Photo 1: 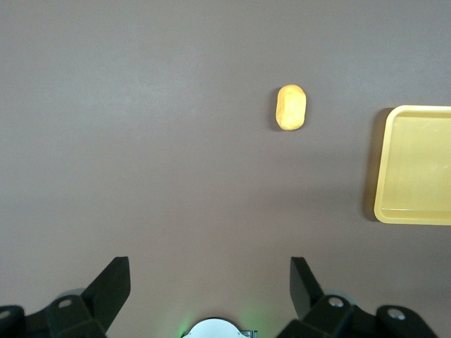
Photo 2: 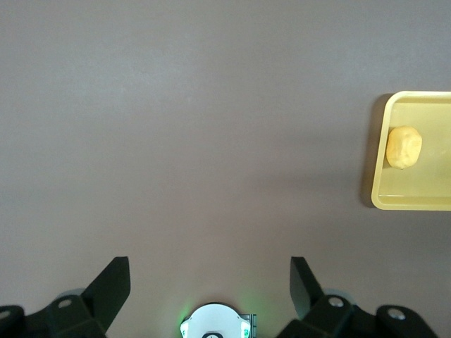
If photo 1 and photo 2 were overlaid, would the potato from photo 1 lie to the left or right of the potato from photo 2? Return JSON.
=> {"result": "left"}
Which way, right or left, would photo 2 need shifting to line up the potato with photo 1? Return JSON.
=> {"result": "left"}
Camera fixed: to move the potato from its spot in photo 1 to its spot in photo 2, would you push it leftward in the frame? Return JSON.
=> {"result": "no"}
